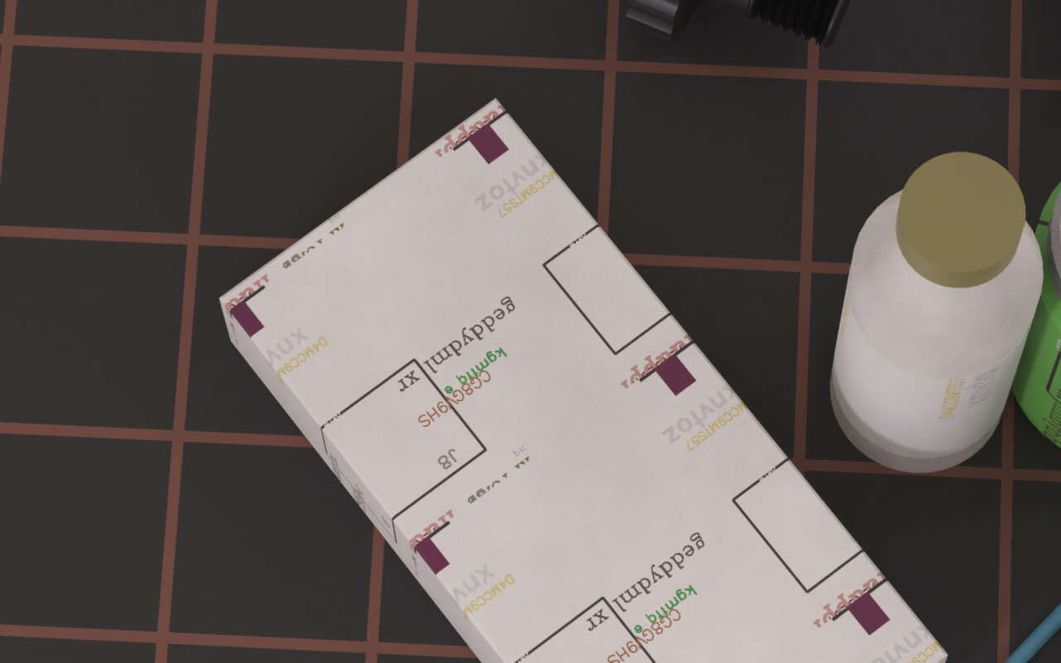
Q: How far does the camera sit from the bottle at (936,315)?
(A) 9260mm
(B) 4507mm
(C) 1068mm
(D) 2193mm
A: (C) 1068mm
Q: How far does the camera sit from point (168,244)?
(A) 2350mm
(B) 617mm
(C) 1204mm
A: (C) 1204mm
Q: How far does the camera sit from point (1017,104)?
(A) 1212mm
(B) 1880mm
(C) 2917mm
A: (A) 1212mm
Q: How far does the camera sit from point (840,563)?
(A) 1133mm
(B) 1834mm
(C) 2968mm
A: (A) 1133mm
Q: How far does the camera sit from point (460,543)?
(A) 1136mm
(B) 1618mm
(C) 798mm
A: (A) 1136mm
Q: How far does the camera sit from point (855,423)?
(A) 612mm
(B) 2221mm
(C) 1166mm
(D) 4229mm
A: (C) 1166mm
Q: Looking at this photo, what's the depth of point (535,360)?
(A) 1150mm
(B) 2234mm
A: (A) 1150mm
